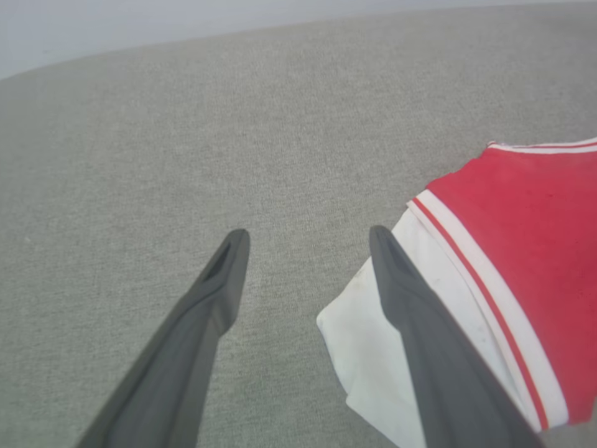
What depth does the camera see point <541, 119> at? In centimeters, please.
23.6
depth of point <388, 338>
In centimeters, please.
16.0
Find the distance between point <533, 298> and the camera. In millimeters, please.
154
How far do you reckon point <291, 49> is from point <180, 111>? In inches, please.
5.5
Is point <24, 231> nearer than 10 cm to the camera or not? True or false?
False.
